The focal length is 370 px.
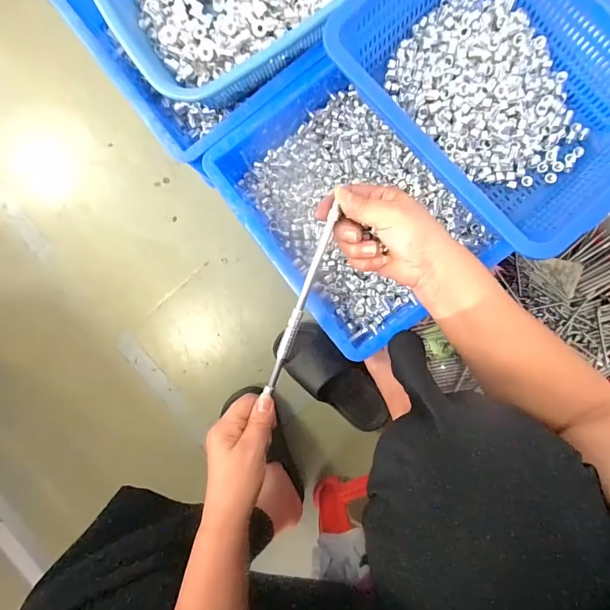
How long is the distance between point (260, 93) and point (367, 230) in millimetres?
223

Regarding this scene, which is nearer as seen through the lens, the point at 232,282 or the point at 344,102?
the point at 344,102

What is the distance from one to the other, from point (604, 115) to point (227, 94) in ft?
1.472

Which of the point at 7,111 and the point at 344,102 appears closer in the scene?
the point at 344,102

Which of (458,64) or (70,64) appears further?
(70,64)

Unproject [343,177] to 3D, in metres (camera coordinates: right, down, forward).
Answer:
(0.053, -0.170, 0.494)

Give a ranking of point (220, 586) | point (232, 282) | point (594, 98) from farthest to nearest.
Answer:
point (232, 282)
point (594, 98)
point (220, 586)

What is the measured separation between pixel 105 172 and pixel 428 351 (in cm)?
73.7

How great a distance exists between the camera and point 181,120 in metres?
0.518

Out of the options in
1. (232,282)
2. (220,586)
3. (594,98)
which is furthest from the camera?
(232,282)

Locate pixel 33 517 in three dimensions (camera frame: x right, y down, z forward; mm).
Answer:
(-559, 442, 833)

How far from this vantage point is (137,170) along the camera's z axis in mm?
798

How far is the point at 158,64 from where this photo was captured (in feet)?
1.501

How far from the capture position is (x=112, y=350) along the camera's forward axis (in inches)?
31.25

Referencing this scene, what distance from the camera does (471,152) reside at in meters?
0.407

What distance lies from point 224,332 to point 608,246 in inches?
26.88

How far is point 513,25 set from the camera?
1.249 feet

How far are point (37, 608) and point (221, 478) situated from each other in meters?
0.204

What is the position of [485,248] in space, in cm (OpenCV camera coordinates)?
(22.5, -7.1, 44.5)

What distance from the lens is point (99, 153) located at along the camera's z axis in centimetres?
80.6

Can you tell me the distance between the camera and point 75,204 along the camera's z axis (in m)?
0.818

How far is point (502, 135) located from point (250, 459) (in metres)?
0.427

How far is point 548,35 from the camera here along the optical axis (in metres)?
0.381
